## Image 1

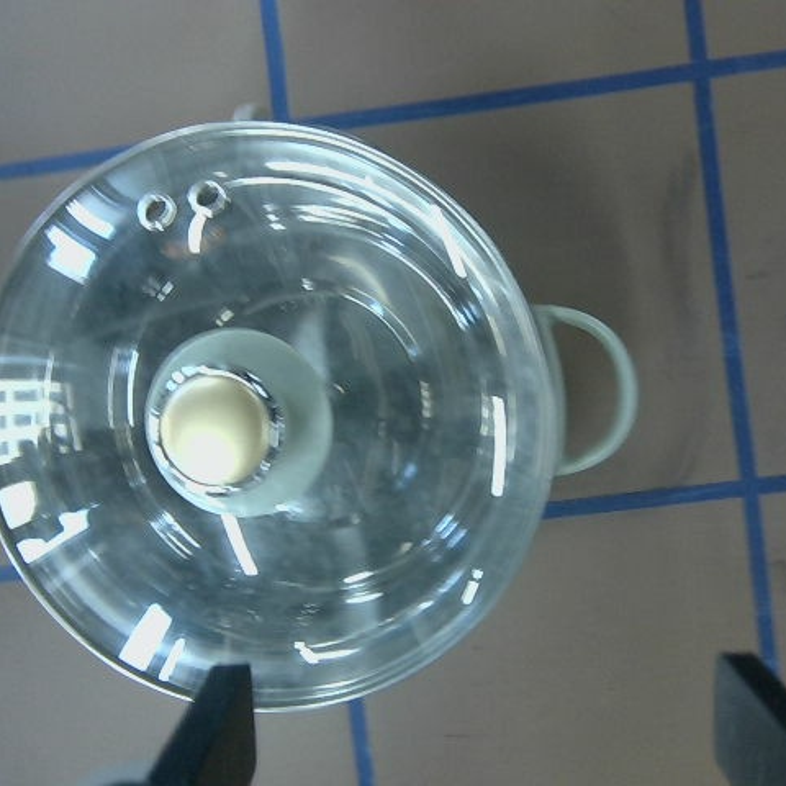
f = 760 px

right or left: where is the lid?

left

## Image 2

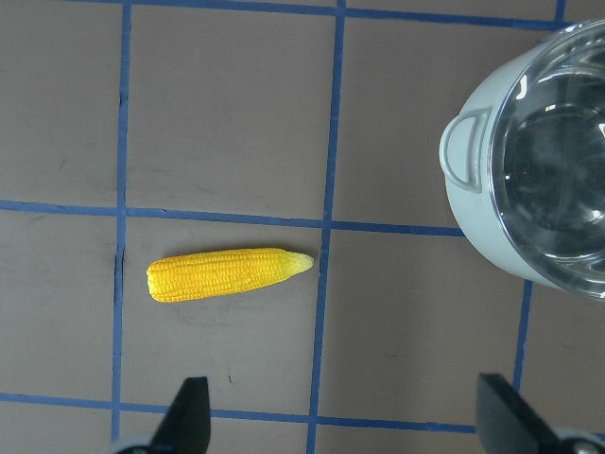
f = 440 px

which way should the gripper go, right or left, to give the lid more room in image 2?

left

